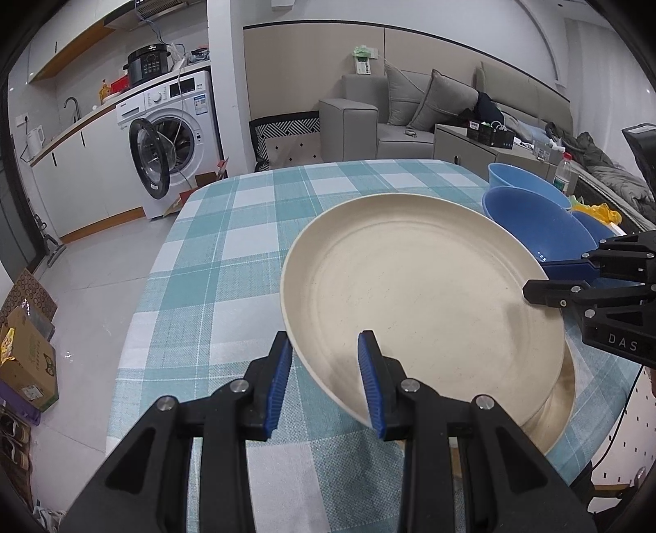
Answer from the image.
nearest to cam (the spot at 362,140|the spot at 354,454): The spot at 354,454.
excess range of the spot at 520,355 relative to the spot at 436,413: 68 mm.
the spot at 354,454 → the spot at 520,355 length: 135 mm.
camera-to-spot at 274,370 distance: 89 mm.
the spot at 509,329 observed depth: 148 mm.
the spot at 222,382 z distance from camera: 182 mm.
